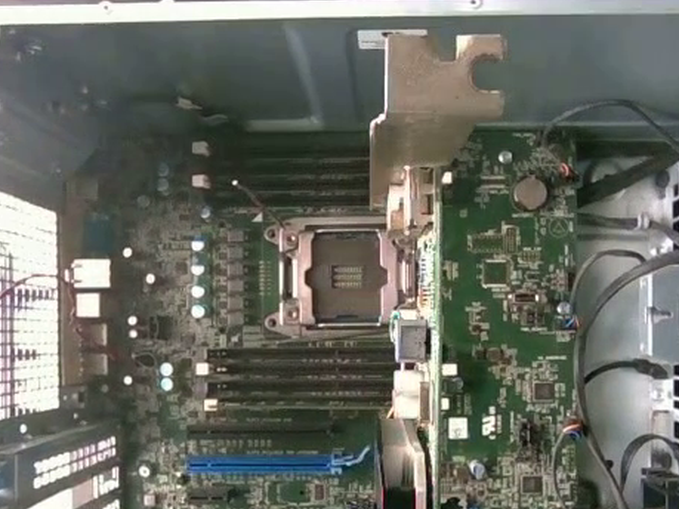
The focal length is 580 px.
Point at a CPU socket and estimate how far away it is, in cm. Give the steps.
Position in the image: (343, 270)
Edges: (338, 218), (338, 336)
Apparent span = 336 - 218 = 118 px
Physical span: about 7.4 cm
Distance = focal length * physical span / apparent span = 580 * 7.4 / 118 = 36.4 cm
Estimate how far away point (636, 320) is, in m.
0.373
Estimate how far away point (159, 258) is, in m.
0.366
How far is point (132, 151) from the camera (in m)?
0.364
